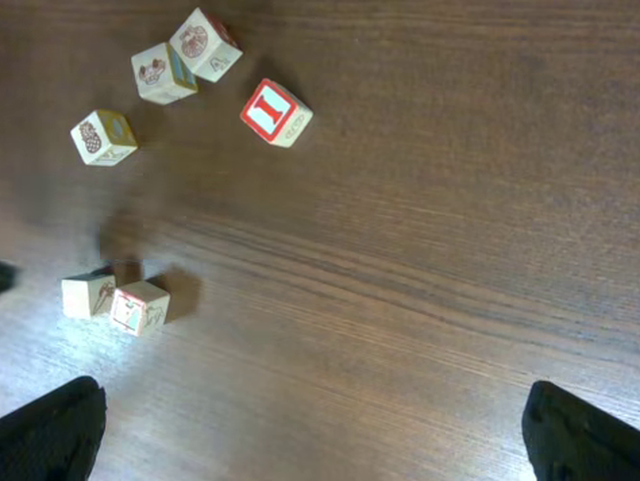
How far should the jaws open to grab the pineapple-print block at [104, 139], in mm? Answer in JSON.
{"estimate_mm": 43}
